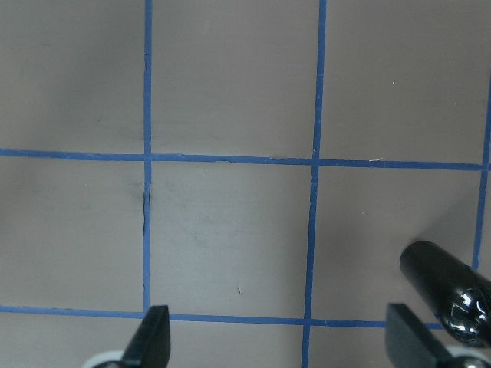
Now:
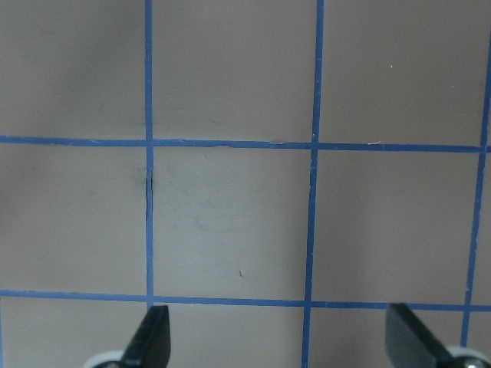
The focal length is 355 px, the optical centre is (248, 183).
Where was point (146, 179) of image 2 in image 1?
[144, 194]
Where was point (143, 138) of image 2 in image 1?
[142, 152]
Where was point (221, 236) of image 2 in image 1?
[219, 252]
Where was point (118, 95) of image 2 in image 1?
[116, 109]
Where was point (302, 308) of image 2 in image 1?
[301, 326]
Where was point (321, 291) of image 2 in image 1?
[320, 309]
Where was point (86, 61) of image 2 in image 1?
[84, 74]
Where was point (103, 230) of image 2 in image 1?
[100, 245]
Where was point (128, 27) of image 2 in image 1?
[127, 40]
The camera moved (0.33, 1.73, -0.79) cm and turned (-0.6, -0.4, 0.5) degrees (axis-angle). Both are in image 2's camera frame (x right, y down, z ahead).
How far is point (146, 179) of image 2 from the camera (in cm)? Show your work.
Match in image 1: (144, 194)
Lens distortion: small
Corrected for the turn = (144, 194) rotated by (0.6, 0.4, -0.5) degrees = (147, 191)
Shift in y = 191 - 179 = 12 px
Pixels from centre = 191 - 183 = 8 px
Depth = (focal length * move down - pixels from centre * move ahead) / shift = (355 * 1.73 - 8 * (-0.79)) / 12 = (614.15 - (-6.32)) / 12 = 620.47 / 12 = 51.7 cm
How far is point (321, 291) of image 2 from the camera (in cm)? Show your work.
Match in image 1: (320, 309)
Lens distortion: small
Corrected for the turn = (320, 309) rotated by (0.6, 0.4, -0.5) degrees = (323, 304)
Shift in y = 304 - 291 = 13 px
Pixels from centre = 304 - 183 = 121 px
Depth = (focal length * move down - pixels from centre * move ahead) / shift = (355 * 1.73 - 121 * (-0.79)) / 13 = (614.15 - (-95.59)) / 13 = 709.74 / 13 = 54.6 cm
